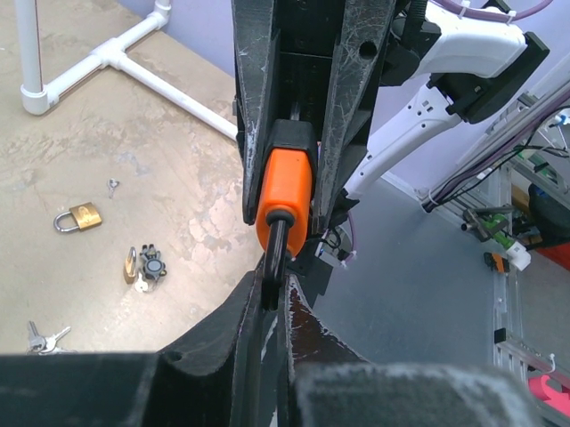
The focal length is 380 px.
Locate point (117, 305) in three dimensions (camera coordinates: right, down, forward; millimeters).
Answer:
(-227, 125, 519)

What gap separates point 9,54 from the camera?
654 mm

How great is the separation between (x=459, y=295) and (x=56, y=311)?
0.736m

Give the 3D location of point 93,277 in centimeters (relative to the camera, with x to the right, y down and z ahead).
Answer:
(-26.2, 8.8, 52.4)

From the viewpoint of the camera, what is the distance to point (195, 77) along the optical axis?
2.693 ft

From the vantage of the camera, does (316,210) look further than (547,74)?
No

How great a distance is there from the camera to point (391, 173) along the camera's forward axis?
919 mm

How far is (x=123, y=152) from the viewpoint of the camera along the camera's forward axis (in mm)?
648

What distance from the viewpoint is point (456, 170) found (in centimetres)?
84.9

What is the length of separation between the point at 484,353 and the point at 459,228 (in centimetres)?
30.5

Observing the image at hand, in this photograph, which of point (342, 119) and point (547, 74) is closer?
point (342, 119)

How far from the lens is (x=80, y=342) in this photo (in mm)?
477

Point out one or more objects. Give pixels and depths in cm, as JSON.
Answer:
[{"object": "slim dark stem", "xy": [274, 245], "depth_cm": 13.8}, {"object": "stubby orange-and-black plastic-cased padlock", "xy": [283, 182], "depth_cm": 14.3}]

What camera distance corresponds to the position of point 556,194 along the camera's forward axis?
1.197m

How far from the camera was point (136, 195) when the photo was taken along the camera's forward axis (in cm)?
61.7

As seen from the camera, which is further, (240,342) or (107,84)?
(107,84)

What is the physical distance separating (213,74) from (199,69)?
3.2cm

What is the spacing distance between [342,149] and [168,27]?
854mm
